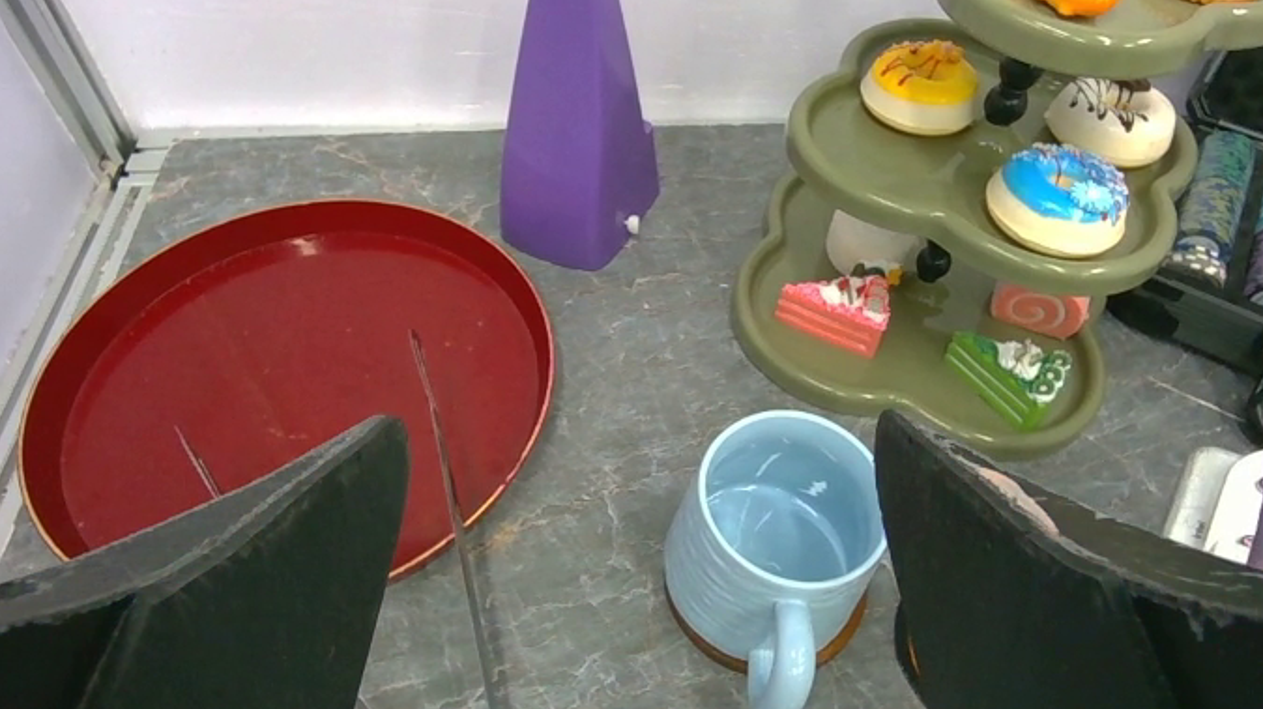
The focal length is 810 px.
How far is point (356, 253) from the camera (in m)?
0.579
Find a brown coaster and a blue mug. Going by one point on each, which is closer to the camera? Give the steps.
Brown coaster: pixel (721, 657), depth: about 40.1 cm
Blue mug: pixel (777, 530), depth: about 44.1 cm
Depths: 40.1 < 44.1
Closer: brown coaster
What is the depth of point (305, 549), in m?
0.104
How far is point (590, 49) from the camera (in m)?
0.478
